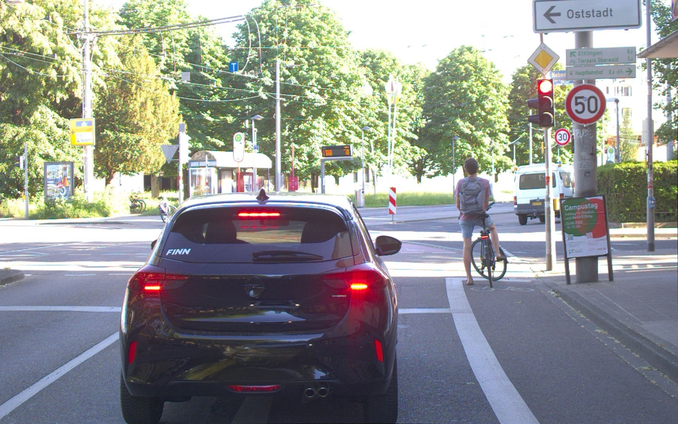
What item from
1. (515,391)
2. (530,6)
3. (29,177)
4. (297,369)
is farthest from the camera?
(29,177)

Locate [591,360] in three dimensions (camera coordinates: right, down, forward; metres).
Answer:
(2.19, 1.30, 10.41)

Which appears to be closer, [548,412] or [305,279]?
[305,279]

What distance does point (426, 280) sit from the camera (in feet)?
61.4

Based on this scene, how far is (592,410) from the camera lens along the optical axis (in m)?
8.23

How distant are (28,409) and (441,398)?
9.45ft

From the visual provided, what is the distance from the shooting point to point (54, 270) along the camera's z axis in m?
20.5

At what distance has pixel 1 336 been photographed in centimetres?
1192

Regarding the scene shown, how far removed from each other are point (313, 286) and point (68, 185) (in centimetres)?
5089

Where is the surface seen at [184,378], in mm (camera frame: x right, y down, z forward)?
(-883, 989, 7040)

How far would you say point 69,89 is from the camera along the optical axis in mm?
59207

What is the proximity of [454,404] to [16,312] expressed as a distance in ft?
23.8

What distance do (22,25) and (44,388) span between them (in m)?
52.6

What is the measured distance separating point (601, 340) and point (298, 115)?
210 ft

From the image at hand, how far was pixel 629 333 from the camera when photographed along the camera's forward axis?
11508mm

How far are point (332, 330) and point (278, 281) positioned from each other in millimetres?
415

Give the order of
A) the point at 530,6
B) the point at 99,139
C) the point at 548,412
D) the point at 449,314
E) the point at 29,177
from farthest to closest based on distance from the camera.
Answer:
the point at 29,177 → the point at 99,139 → the point at 530,6 → the point at 449,314 → the point at 548,412

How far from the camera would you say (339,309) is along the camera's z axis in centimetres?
703

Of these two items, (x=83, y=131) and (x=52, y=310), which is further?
(x=83, y=131)

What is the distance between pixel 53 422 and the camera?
7.65 metres

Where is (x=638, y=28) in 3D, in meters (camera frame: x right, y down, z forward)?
(4.30, -2.55, 17.28)

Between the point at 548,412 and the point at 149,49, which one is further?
the point at 149,49

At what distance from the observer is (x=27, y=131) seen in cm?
5966
